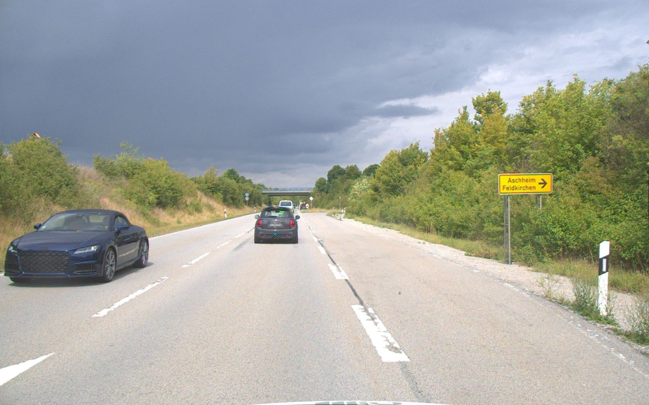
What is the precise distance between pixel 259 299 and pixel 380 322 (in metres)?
2.46

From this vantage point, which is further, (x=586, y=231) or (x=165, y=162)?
(x=165, y=162)

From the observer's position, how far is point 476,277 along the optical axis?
11698 mm

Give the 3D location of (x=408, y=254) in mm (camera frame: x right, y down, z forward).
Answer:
(2499, 1680, 17371)

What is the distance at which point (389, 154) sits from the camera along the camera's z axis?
2503 inches

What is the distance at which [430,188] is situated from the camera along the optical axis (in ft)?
115

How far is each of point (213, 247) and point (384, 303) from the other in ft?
40.8

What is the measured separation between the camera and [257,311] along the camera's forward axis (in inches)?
315

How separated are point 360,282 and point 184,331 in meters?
4.92

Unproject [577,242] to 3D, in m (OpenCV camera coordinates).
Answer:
(7.34, 1.21, 16.21)

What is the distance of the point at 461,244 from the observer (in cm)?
2367

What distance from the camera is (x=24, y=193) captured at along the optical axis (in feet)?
80.4

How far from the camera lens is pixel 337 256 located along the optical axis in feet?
54.8

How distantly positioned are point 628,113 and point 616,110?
409 cm

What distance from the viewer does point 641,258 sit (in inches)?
515

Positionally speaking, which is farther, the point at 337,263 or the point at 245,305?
the point at 337,263

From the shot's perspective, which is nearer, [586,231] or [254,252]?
[586,231]

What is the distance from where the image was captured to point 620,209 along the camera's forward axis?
1620 cm

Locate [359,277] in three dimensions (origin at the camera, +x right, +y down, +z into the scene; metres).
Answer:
(0.64, 1.61, 11.70)

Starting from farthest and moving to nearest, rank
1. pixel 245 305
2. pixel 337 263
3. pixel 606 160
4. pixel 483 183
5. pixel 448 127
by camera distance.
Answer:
pixel 448 127
pixel 483 183
pixel 606 160
pixel 337 263
pixel 245 305

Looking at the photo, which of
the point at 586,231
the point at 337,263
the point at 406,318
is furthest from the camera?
the point at 586,231

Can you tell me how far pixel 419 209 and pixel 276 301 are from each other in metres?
27.0

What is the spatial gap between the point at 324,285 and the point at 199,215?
5213 cm
